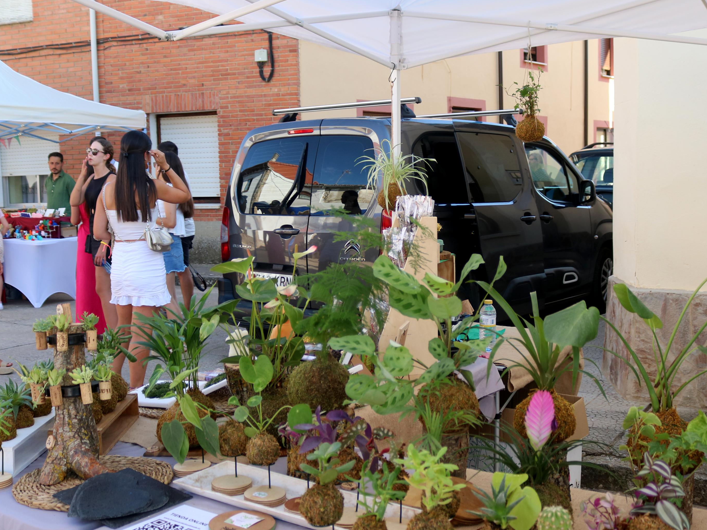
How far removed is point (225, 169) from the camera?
450 inches

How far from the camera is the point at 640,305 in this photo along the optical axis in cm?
160

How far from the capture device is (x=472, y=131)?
6.04 metres

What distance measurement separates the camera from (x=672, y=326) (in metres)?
4.57

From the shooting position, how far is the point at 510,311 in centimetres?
158

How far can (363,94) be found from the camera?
12.0m

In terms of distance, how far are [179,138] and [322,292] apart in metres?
10.9

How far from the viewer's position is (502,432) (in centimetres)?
175

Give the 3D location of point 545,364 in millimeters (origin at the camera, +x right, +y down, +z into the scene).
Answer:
(435, 226, 1734)

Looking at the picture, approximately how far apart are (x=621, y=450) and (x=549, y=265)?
4.90 m

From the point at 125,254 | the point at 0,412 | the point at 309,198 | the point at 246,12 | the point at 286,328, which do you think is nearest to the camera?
the point at 0,412

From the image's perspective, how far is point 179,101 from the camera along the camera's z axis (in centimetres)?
1185

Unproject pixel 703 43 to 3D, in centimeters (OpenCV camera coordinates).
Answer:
(193, -122, 417)

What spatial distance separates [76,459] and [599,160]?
9.24 metres

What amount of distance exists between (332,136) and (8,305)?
5480 mm

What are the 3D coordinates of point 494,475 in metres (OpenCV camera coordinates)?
(0.27, 0.40, 1.46)

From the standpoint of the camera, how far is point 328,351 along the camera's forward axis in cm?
208

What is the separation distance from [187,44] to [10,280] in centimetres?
476

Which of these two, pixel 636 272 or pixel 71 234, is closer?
pixel 636 272

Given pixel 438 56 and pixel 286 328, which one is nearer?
pixel 286 328

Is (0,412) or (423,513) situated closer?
(423,513)

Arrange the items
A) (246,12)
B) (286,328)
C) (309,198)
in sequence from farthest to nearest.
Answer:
1. (309,198)
2. (246,12)
3. (286,328)

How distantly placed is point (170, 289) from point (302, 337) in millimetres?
4279
